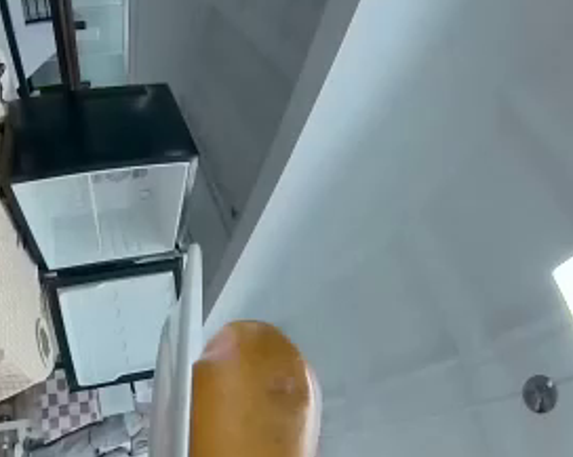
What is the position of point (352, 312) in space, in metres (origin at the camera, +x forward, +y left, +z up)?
(3.795, -0.796, -0.941)

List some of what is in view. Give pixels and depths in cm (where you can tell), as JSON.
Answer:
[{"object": "plate", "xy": [175, 380]}, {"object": "bun", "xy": [255, 403], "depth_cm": 11.5}]

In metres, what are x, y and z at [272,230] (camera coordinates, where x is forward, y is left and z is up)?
(2.753, 0.110, -0.016)

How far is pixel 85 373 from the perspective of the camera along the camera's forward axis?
2.656 ft

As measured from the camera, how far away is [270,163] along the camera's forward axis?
7.436 ft

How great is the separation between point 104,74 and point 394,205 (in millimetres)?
4034

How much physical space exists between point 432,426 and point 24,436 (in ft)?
11.979

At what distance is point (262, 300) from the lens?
4.023 meters

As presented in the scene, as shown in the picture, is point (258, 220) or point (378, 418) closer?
point (258, 220)

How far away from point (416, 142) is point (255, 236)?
141.2 centimetres

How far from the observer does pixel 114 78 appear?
4.099 metres

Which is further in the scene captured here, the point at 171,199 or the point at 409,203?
the point at 409,203

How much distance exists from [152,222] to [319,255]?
2.598 meters

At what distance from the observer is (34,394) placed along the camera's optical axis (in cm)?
133.2

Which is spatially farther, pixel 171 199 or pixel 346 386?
pixel 346 386

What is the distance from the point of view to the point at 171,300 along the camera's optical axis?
1014mm

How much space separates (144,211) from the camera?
3.560 ft

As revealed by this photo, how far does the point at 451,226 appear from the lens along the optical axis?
2859mm
